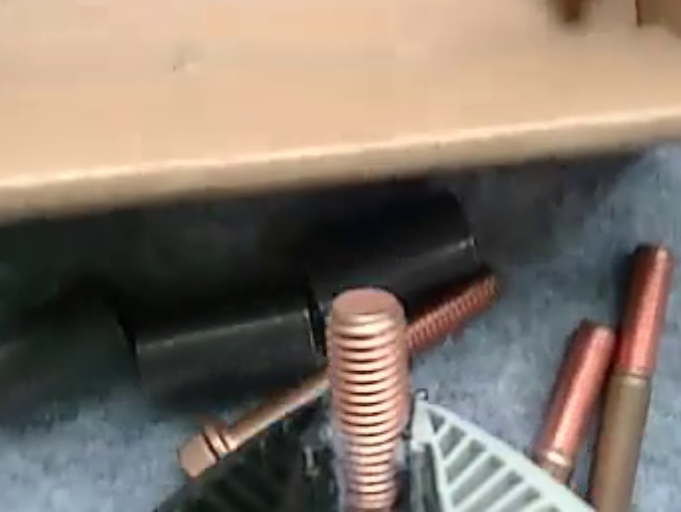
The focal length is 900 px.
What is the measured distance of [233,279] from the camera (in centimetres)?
19.0

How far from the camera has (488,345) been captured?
0.194 meters

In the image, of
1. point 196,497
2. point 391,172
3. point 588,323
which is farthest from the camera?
point 588,323

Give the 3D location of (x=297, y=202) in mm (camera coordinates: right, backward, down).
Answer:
(-9, -191, -11)

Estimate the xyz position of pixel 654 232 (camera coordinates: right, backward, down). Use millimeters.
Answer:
(70, -196, -5)

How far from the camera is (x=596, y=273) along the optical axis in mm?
195

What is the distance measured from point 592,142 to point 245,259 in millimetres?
80

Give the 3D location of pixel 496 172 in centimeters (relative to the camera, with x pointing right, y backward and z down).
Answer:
(3.4, -19.4, -1.8)

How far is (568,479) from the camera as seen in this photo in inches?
7.45

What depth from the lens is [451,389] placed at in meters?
0.193

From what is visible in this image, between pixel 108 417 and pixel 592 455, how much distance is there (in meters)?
0.104

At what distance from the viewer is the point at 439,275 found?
0.597 feet

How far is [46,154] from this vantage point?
0.466 ft

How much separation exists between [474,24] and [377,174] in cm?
6.8

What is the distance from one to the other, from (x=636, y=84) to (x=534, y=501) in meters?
0.081

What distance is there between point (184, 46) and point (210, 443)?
8.0cm

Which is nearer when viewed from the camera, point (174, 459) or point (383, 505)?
point (383, 505)

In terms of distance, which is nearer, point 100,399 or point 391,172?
point 391,172

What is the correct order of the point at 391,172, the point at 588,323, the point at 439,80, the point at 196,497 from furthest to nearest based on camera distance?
the point at 588,323 > the point at 439,80 > the point at 391,172 > the point at 196,497

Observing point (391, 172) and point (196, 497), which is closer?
point (196, 497)

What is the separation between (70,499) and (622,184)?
0.135 metres

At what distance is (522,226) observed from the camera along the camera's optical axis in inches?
7.65

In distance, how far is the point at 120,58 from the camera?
0.187 m
